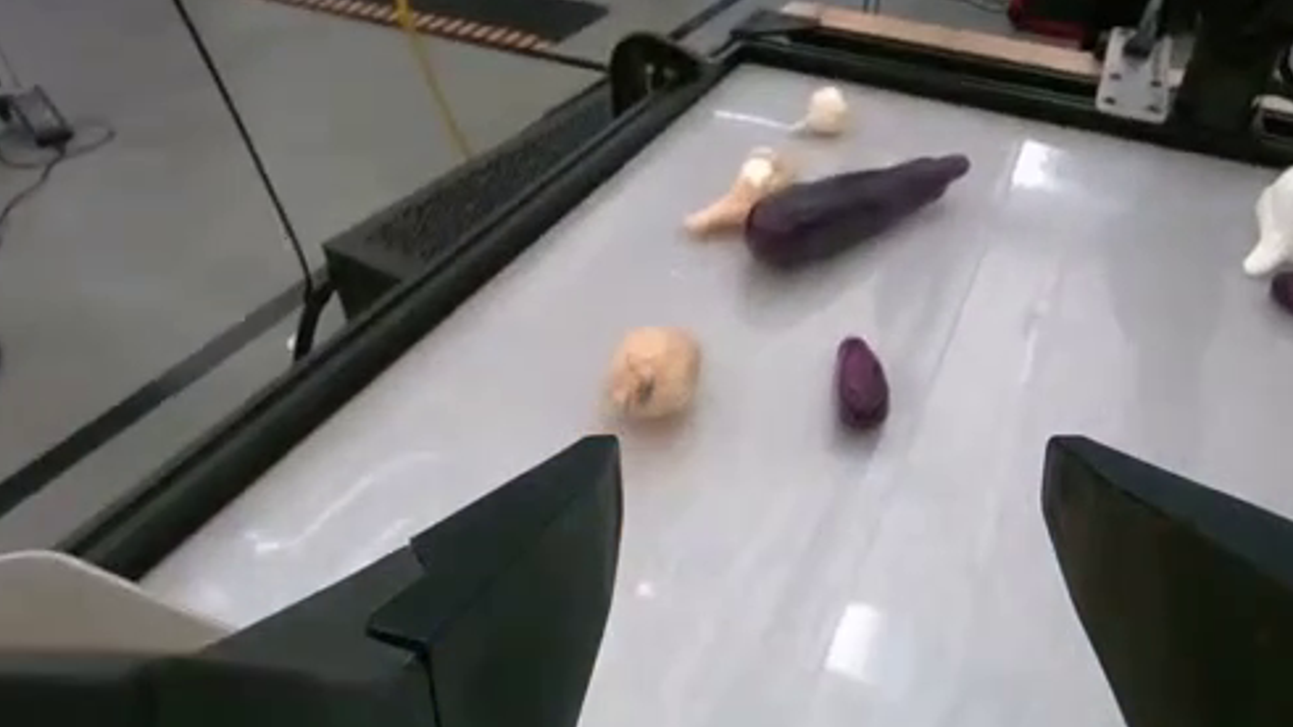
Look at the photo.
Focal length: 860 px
Question: Does the large eggplant at column 822, row 214 measure wider than 6.3 cm across? Write 1 for yes and 0 for no.
Answer: 0

